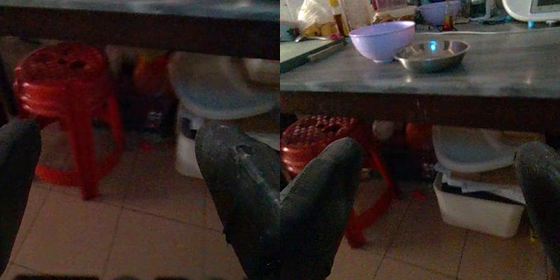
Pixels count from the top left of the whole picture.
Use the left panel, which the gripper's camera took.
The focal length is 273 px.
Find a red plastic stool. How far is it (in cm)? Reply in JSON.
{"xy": [69, 102], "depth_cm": 73.8}
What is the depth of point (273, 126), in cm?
89.0
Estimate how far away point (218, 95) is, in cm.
88.4
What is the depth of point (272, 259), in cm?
6.1
